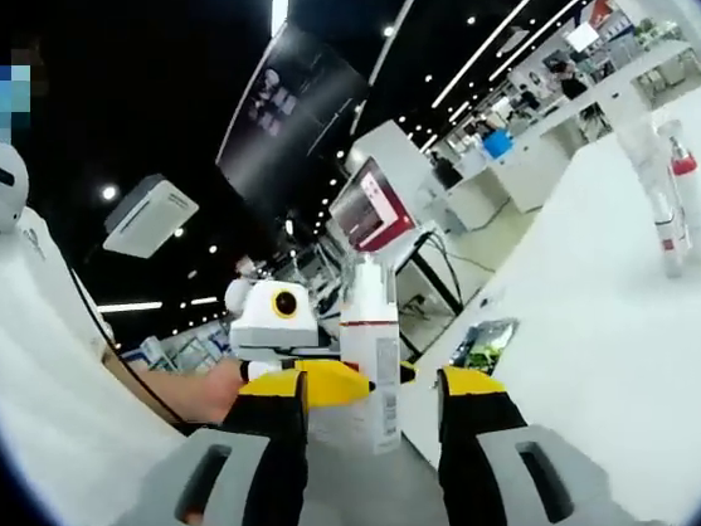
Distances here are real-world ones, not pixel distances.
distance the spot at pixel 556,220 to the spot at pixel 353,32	9 ft
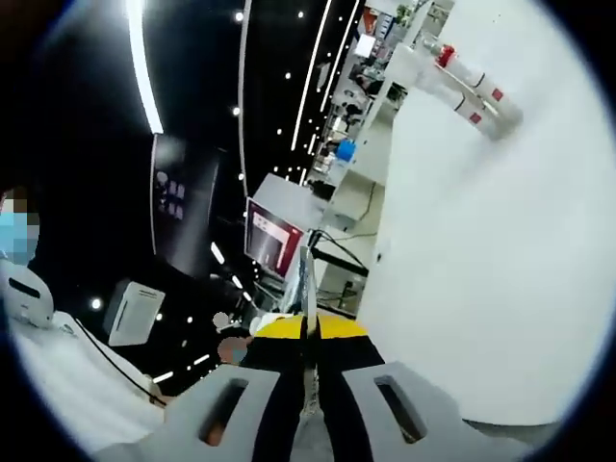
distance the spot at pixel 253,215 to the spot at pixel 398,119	3 ft
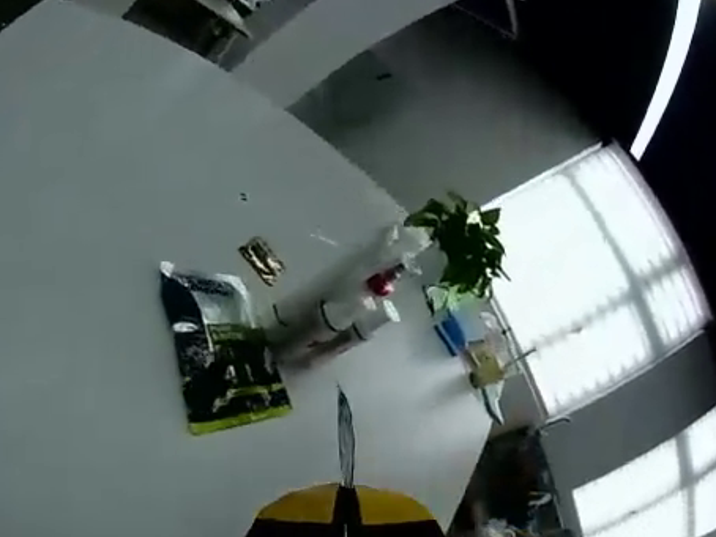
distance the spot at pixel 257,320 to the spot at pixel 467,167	9 ft
